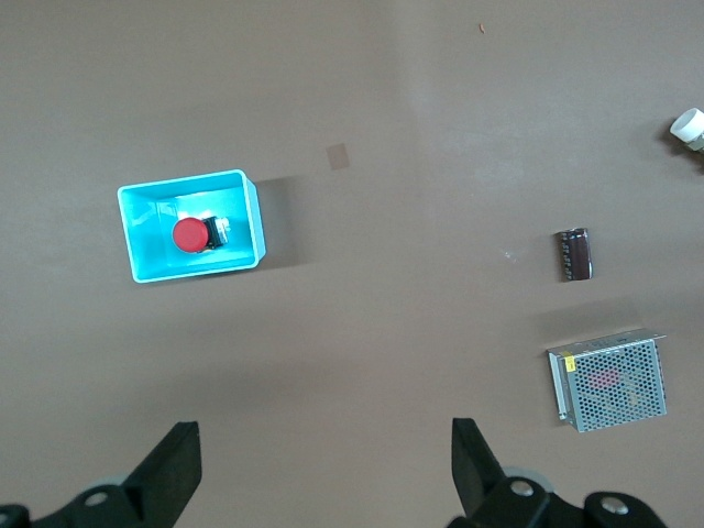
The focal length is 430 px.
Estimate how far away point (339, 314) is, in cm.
54.8
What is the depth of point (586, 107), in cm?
51.7
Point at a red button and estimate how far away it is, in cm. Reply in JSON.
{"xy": [189, 230], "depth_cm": 46.3}
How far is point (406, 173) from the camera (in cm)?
52.9
